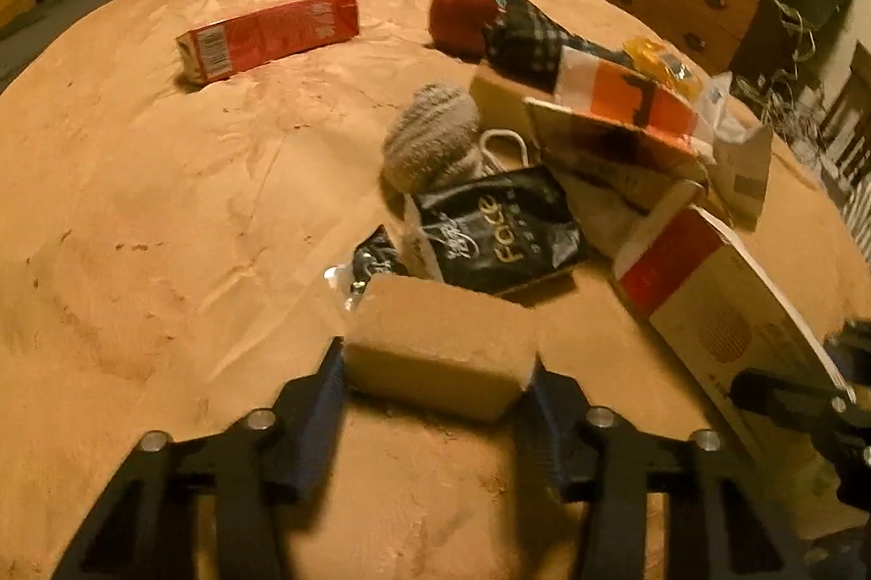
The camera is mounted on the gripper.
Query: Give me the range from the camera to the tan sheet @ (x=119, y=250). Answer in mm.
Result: 122mm
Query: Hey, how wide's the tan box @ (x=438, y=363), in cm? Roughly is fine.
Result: 5cm
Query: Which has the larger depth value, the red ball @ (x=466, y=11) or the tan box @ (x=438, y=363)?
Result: the red ball
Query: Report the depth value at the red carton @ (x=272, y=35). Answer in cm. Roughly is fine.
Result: 21cm
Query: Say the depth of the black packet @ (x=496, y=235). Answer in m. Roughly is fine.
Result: 0.13m
